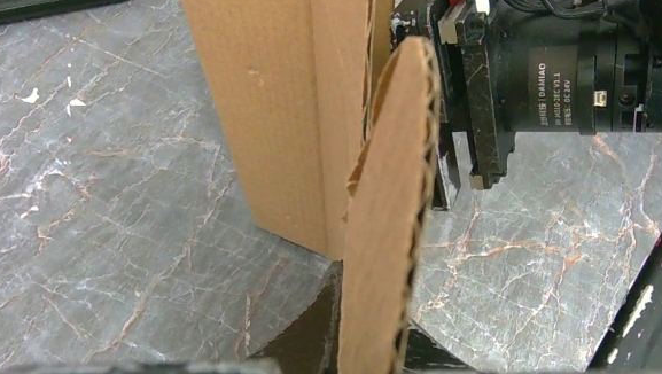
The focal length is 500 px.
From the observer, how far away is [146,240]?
275mm

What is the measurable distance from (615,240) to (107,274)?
31.4cm

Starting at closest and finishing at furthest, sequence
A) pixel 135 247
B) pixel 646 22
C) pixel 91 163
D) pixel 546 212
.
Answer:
pixel 646 22, pixel 135 247, pixel 91 163, pixel 546 212

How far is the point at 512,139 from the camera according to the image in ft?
0.773

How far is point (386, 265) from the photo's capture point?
6.3 centimetres

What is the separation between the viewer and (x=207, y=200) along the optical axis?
0.957 ft

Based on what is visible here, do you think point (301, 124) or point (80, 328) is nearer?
point (301, 124)

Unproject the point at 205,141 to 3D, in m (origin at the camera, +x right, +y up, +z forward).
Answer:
(-0.076, 0.027, 0.311)

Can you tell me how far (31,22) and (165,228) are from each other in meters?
0.174

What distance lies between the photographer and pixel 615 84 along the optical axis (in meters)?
0.188

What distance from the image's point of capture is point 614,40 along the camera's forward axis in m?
0.185

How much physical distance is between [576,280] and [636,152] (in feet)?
0.426

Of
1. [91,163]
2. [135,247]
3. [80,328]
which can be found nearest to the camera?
[80,328]

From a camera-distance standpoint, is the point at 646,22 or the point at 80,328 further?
the point at 80,328

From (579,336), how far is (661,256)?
95 millimetres

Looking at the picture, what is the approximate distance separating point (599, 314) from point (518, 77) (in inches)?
6.94

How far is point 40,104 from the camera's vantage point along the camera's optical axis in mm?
306

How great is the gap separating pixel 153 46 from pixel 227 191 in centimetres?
12.0

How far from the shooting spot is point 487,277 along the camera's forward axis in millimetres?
294

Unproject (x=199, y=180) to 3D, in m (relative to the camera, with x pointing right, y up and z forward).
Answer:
(-0.077, 0.003, 0.297)

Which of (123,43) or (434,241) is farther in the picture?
(123,43)

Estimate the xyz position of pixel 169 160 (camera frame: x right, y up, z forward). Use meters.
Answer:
(-0.096, 0.016, 0.301)

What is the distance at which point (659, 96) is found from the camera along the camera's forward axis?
0.597 ft
